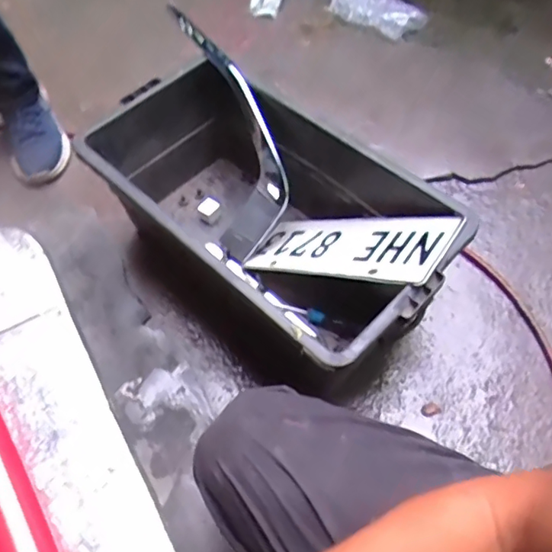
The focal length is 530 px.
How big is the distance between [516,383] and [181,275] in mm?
594

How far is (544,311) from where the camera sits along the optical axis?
89.7 centimetres

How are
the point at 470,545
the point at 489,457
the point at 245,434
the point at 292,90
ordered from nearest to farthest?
1. the point at 470,545
2. the point at 245,434
3. the point at 489,457
4. the point at 292,90

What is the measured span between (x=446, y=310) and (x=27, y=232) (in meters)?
0.77

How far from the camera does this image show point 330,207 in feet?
3.04

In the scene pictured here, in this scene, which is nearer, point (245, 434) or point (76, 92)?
point (245, 434)

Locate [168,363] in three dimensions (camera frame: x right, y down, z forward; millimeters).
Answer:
(-177, 144, 880)

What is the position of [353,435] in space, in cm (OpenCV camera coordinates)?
(7.5, 15.4, 51.5)

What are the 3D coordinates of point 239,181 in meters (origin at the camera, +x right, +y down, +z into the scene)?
(-0.071, -0.184, 1.041)

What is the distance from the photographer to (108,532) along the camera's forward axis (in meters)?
0.74

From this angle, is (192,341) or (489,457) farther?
(192,341)

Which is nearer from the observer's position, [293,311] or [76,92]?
[293,311]

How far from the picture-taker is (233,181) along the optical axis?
40.78 inches

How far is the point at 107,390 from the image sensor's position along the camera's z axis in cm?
84.3

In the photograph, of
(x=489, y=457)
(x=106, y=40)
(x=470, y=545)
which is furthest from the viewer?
(x=106, y=40)

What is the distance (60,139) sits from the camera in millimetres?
1094

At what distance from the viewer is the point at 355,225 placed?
0.84m

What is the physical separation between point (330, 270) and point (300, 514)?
1.245ft

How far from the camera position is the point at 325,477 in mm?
494

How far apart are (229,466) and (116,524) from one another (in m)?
0.33

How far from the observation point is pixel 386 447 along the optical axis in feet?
1.68

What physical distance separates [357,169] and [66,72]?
843 mm

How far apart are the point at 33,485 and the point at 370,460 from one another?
52.2 cm
